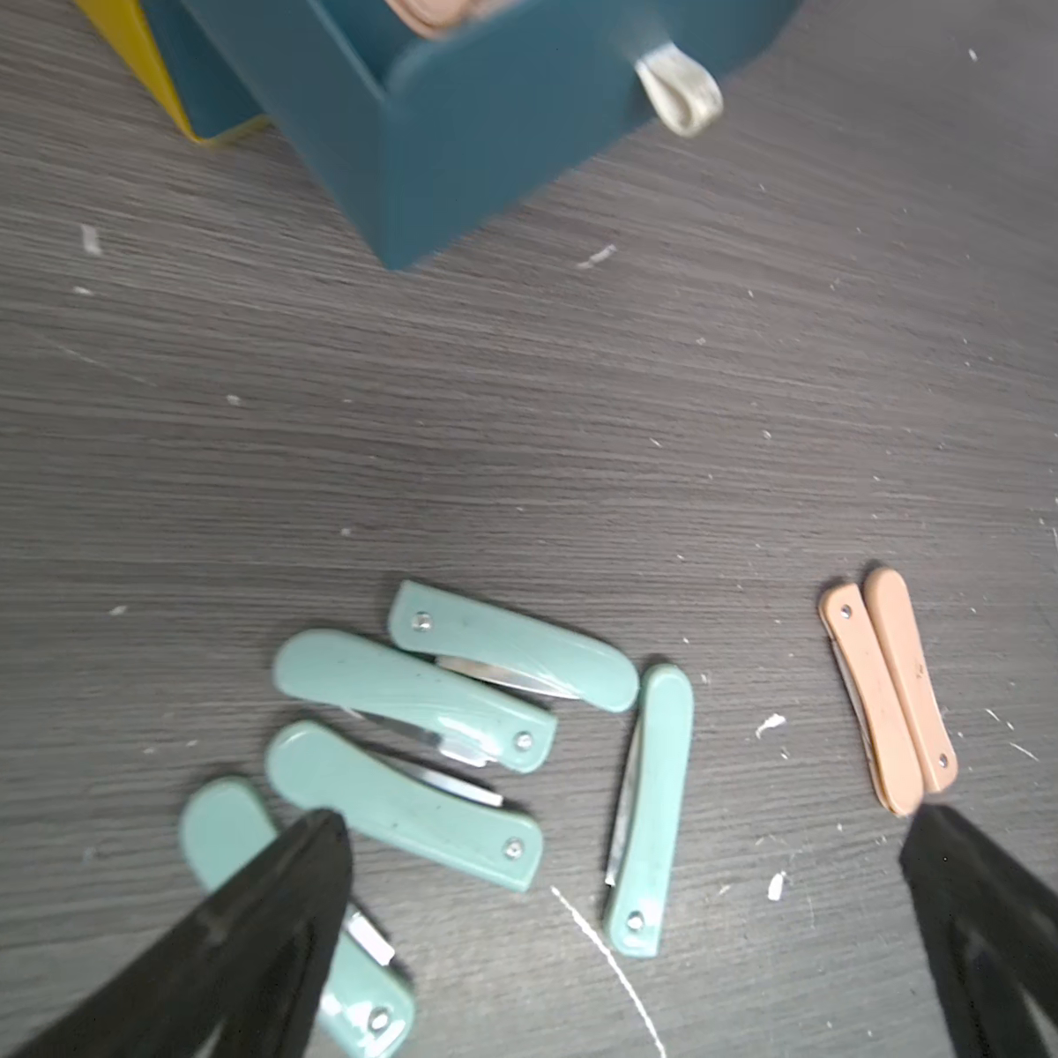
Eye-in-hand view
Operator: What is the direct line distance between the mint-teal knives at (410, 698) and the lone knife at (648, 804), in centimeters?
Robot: 9.9 cm
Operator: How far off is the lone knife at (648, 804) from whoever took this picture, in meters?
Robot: 0.229 m
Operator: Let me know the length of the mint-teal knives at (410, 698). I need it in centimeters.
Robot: 9.8 cm
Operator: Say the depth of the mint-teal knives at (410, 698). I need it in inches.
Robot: 8.0 in
